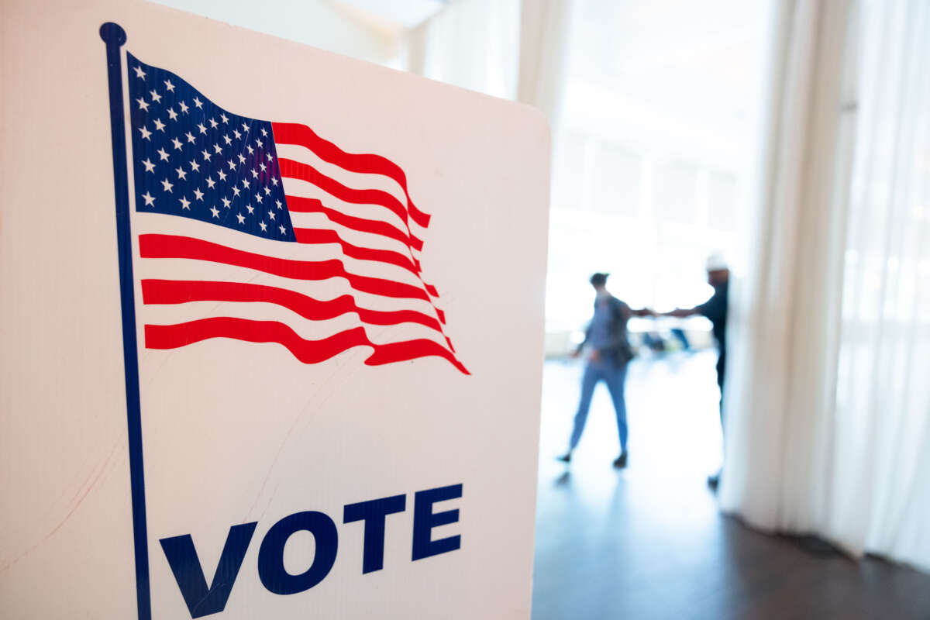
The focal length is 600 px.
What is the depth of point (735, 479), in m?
4.24
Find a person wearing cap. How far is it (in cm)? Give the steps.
Location: (715, 318)
Opposite edges: (711, 254), (715, 486)
Span in pixels = √((715 − 711)² + (486 − 254)²) = 232 px
Physical span ≈ 176.9 cm
Distance from the camera = focal length × physical span / span in pixels = 600 × 176.9 / 232 = 457.5 cm
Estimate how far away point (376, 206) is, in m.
1.89
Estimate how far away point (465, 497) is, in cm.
205.5
